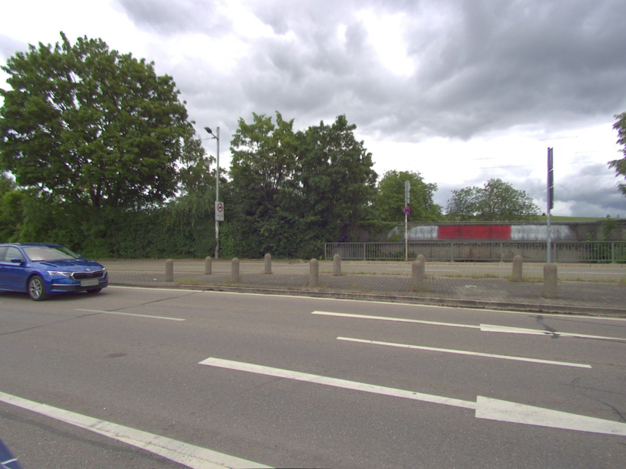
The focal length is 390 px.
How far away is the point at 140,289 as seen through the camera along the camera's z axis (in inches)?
465

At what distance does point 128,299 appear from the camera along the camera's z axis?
31.4ft

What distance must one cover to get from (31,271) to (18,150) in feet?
61.3

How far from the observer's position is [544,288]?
10119 mm

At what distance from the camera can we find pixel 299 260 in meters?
23.3

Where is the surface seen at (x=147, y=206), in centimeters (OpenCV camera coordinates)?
(-1188, -198, 2727)

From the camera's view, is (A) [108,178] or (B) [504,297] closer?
(B) [504,297]

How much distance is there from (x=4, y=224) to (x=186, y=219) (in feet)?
59.1

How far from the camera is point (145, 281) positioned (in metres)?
13.2

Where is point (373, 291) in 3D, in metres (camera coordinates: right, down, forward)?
(1.44, 1.34, 9.49)

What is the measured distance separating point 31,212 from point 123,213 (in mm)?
8030

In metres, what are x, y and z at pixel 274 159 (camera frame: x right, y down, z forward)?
(-2.62, -4.95, 26.45)

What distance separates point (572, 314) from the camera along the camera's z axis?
294 inches

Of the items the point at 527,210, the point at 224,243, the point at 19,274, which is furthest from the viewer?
the point at 527,210

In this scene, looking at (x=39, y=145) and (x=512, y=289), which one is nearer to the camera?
(x=512, y=289)

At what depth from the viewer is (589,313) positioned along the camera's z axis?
295 inches

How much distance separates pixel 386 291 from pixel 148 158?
26.1 meters

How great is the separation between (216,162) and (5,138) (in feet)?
43.7

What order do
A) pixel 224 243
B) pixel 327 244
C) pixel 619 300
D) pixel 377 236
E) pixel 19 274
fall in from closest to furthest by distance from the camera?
pixel 619 300 → pixel 19 274 → pixel 327 244 → pixel 224 243 → pixel 377 236

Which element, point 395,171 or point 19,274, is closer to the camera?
point 19,274

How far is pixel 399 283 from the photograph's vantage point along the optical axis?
11270mm

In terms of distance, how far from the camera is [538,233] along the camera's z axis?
86.9ft

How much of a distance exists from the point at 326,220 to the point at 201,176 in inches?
436
